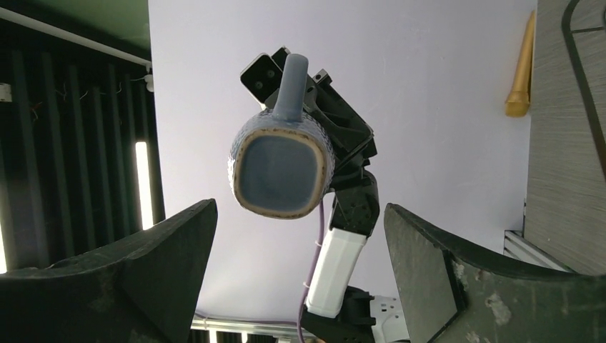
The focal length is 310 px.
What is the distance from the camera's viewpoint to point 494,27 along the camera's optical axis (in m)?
0.71

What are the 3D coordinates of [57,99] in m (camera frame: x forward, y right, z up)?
(2.230, -1.805, 0.532)

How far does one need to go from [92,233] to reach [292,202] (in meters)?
2.98

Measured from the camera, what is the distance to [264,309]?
896 mm

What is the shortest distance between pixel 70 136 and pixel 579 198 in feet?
9.52

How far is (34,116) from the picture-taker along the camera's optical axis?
213.5cm

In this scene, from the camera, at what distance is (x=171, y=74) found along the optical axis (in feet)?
2.80

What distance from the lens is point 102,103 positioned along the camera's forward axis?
2.41 m

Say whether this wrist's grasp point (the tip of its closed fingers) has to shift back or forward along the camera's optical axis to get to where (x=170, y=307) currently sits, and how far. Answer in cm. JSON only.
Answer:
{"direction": "back", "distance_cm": 5.1}

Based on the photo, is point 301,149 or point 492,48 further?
point 492,48

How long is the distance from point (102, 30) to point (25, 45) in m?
0.48

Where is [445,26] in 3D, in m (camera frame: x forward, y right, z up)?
(0.725, 0.333, 0.345)

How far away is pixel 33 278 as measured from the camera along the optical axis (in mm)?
50

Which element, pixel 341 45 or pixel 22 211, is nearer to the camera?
pixel 341 45

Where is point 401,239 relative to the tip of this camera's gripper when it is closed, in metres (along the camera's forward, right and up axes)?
(-0.028, 0.041, -0.010)

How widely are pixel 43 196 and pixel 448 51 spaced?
272.4 centimetres

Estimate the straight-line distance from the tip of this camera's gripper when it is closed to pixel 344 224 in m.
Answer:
0.27

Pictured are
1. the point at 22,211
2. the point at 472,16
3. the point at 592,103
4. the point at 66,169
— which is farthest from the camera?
the point at 66,169

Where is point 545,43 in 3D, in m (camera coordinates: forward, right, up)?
(0.590, 0.465, 0.250)

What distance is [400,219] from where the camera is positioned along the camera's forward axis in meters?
0.12

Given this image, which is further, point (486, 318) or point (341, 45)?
point (341, 45)

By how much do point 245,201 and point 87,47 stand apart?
2799mm

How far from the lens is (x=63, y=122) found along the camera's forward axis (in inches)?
89.95

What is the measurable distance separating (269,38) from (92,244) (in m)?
2.57

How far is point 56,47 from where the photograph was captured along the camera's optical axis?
218.9 centimetres

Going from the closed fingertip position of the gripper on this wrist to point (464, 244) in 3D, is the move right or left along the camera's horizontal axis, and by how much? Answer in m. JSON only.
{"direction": "right", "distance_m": 0.051}

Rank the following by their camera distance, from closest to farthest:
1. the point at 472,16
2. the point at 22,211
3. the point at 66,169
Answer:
the point at 472,16 → the point at 22,211 → the point at 66,169
